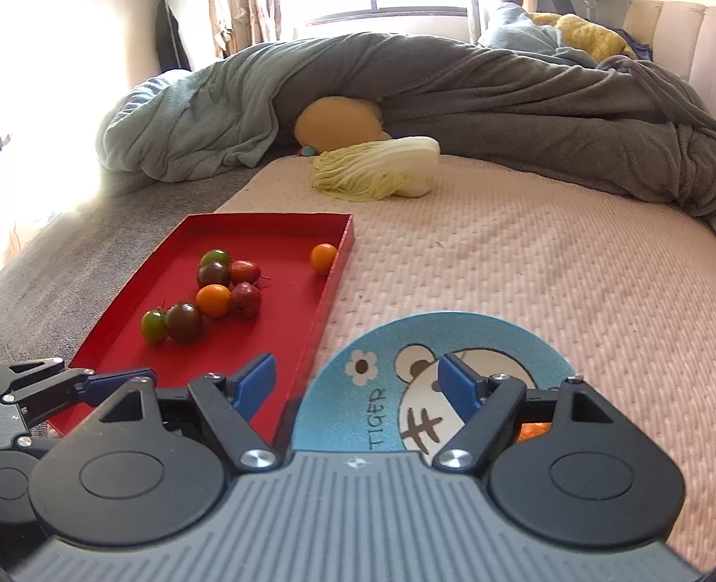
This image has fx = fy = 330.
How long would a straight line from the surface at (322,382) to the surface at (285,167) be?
Measured in 3D, the distance from the surface at (322,382) to the surface at (285,167) is 47.0 centimetres.
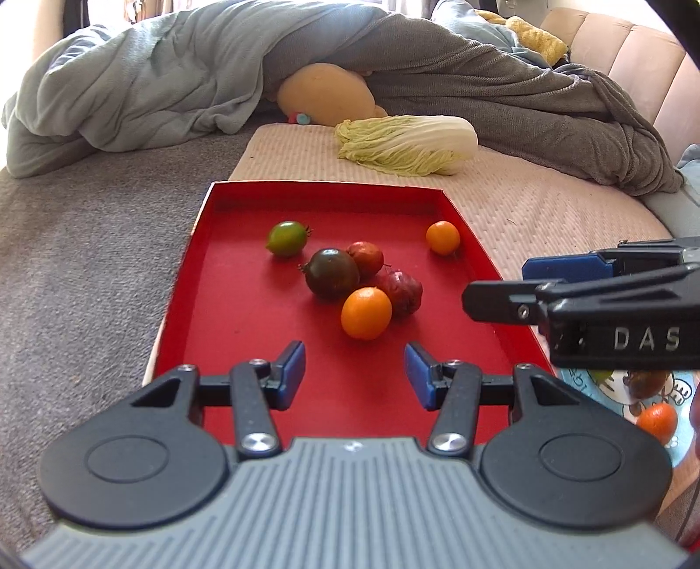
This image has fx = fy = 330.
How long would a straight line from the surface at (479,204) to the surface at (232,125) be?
Measured in 3D, the distance from the surface at (479,204) to the surface at (232,125) is 39.8 centimetres.
